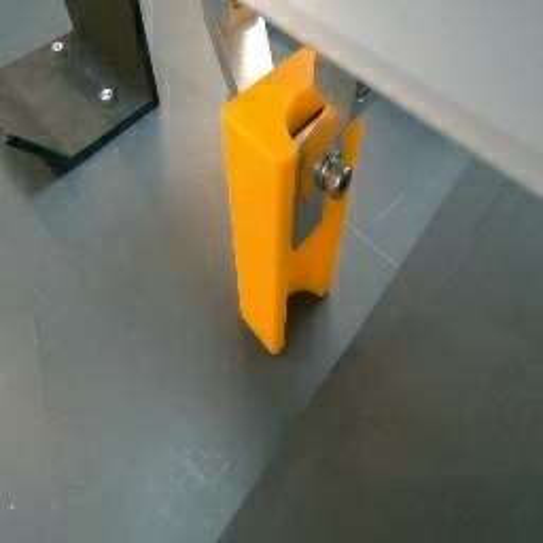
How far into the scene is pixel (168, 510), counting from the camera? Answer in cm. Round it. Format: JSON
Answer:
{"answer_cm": 15}
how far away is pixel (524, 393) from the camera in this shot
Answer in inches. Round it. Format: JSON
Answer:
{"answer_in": 4}
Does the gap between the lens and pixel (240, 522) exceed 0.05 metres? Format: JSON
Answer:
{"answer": true}
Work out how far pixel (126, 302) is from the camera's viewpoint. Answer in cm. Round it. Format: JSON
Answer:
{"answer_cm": 19}
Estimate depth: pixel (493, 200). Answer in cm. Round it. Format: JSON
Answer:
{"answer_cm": 18}
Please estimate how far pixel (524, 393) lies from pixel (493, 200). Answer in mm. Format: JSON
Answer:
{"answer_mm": 110}
